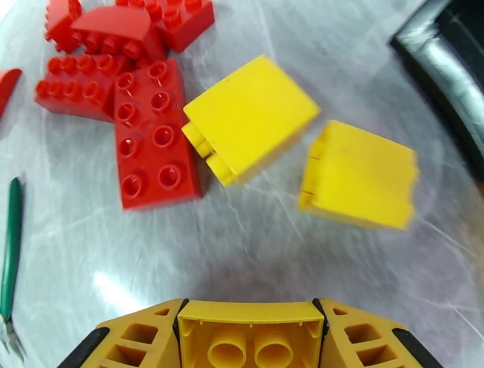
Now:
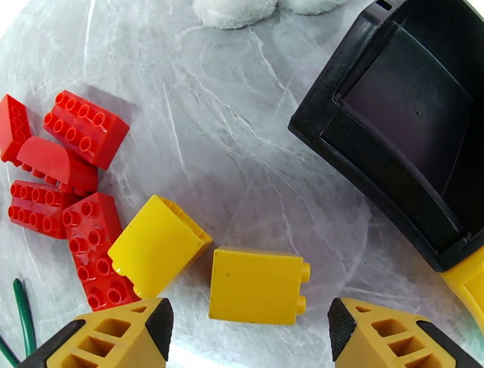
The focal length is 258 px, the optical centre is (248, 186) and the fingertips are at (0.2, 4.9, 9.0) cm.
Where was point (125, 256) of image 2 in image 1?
[212, 112]
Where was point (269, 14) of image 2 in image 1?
out of view
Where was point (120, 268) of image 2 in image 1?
[199, 128]
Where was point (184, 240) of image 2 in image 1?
[295, 103]
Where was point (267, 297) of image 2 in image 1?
[381, 187]
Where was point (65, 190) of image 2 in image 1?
[130, 54]
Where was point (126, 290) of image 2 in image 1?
[188, 173]
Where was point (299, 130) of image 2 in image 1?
[396, 48]
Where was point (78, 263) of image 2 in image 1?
[123, 135]
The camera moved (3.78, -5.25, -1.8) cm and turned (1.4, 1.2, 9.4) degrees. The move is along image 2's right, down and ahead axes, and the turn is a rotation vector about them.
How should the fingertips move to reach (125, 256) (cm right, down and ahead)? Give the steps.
Same point in image 1: (212, 112)
Lens distortion: too large to triangulate
Depth by eye ~ 10.4 cm
Right of the camera ~ -5.6 cm
Down from the camera ~ 3.2 cm
Offset = (right, down, depth) - fingertips = (-5.6, 3.2, 10.4) - (0.2, 4.9, 9.0) = (-5.8, -1.7, 1.4) cm
Between the fingers? no
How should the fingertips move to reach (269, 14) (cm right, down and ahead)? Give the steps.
Same point in image 1: out of view, so can't triangulate
Depth by eye ~ 14.7 cm
Right of the camera ~ 1.5 cm
Down from the camera ~ -11.9 cm
Offset = (right, down, depth) - fingertips = (1.5, -11.9, 14.7) - (0.2, 4.9, 9.0) = (1.3, -16.8, 5.7) cm
Between the fingers? no
